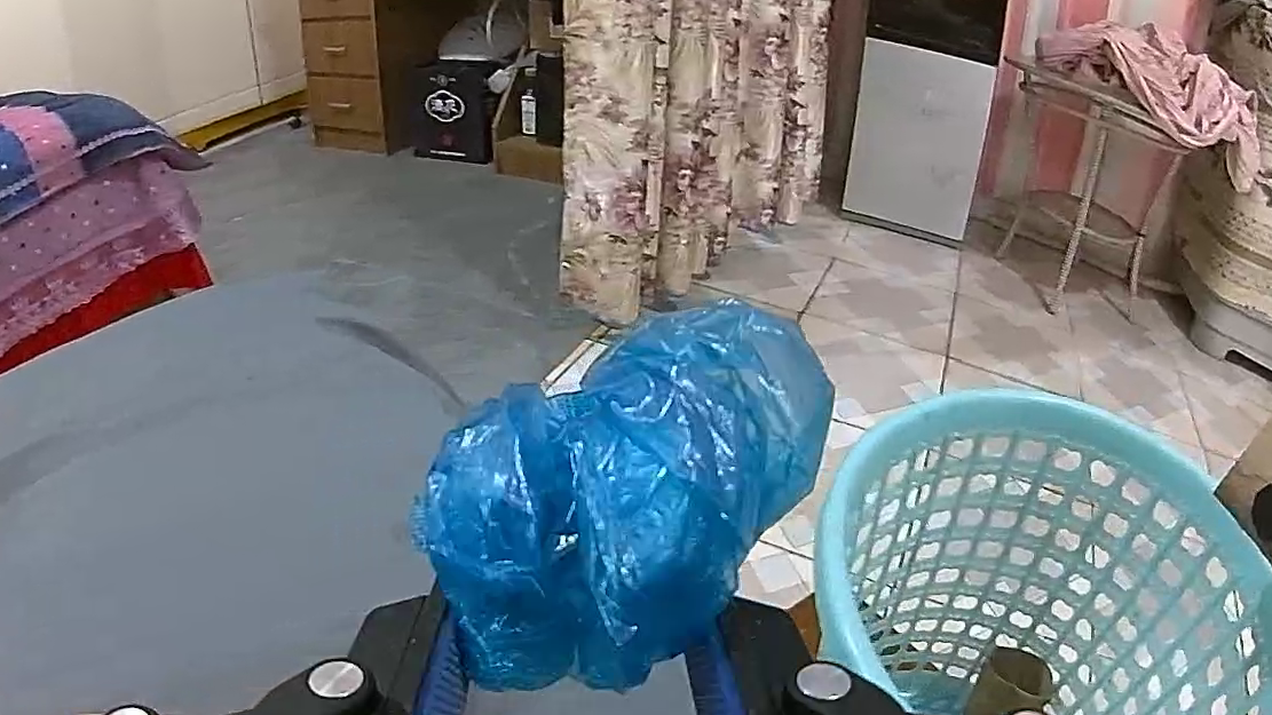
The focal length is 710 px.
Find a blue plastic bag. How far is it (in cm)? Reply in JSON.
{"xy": [586, 527], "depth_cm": 8.7}
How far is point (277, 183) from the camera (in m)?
2.065
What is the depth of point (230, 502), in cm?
27.4
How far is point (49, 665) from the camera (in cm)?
19.9
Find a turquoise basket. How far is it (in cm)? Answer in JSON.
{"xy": [1037, 523], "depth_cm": 34.5}
